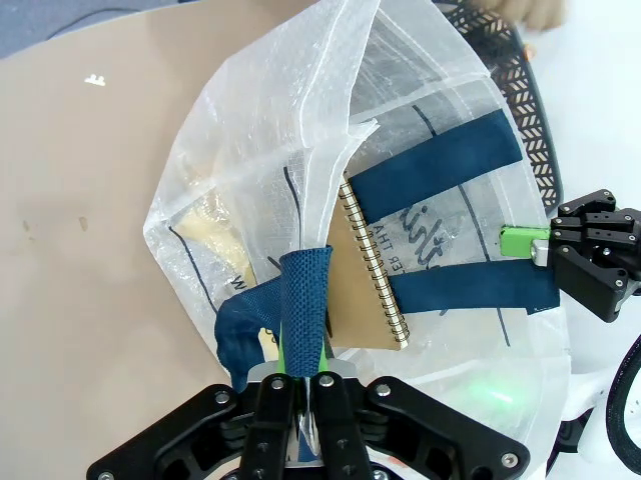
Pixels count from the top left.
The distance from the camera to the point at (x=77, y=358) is 10.8 inches.
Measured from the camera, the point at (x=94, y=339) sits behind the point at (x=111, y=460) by 8.4 inches.
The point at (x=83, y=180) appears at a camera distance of 11.0 inches.
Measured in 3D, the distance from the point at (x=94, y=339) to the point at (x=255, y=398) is 10.1 inches.
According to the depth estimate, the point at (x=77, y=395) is 10.7 inches from the camera.
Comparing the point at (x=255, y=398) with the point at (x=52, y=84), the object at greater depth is the point at (x=52, y=84).
